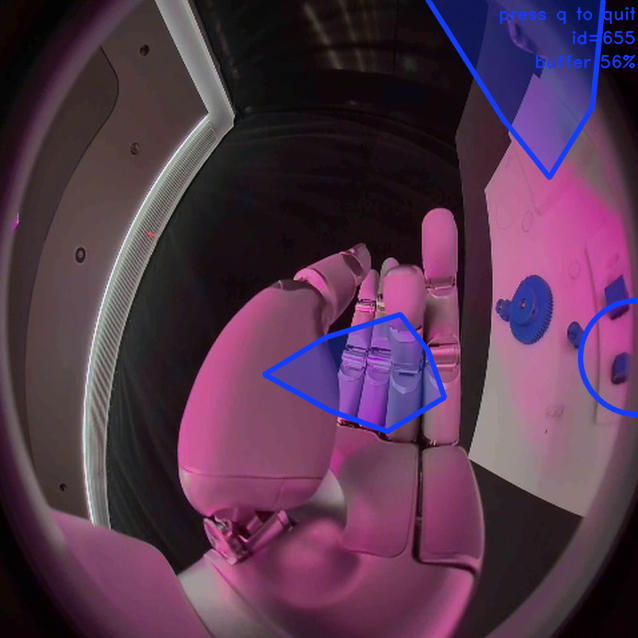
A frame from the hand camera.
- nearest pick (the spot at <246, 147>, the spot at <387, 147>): The spot at <387, 147>
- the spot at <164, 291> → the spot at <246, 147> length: 33.1 inches
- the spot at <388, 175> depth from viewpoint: 26.7 inches
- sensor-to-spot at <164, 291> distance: 30.2 inches
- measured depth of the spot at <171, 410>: 25.3 inches
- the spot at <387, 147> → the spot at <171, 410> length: 57.0 inches
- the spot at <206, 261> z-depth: 29.7 inches
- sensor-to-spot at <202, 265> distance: 29.7 inches
